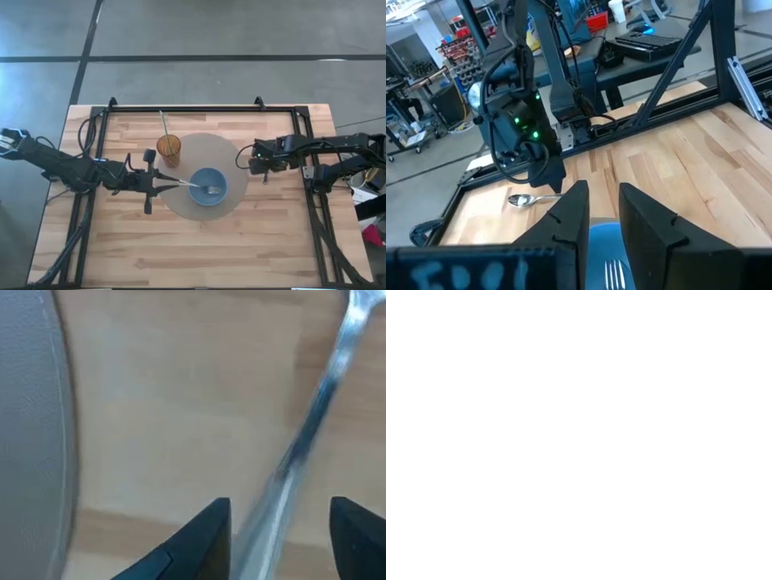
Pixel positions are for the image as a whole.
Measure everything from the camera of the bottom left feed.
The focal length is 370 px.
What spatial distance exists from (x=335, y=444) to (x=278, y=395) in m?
0.03

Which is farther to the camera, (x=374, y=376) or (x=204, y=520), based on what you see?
(x=374, y=376)

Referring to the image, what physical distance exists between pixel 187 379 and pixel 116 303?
0.04 m

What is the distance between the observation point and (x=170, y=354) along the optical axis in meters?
0.14

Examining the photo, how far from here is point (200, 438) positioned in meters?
0.14

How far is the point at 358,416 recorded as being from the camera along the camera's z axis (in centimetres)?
12.5

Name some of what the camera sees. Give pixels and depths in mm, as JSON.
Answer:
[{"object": "metal spoon", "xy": [329, 379], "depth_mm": 125}]

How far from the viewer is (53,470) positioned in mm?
153

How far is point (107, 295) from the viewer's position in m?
0.14

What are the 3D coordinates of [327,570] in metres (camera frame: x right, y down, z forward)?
(0.054, 0.054, 0.139)

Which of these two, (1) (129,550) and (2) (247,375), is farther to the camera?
(1) (129,550)

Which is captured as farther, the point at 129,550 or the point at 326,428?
the point at 129,550

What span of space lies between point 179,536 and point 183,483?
0.212ft

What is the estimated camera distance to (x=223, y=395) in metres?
0.13

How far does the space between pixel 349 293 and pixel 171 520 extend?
0.346 feet

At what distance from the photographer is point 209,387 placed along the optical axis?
13.5 cm

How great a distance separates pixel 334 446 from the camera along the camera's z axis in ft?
0.42

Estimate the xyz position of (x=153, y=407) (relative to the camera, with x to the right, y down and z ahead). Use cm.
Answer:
(-1.4, -1.0, 14.1)
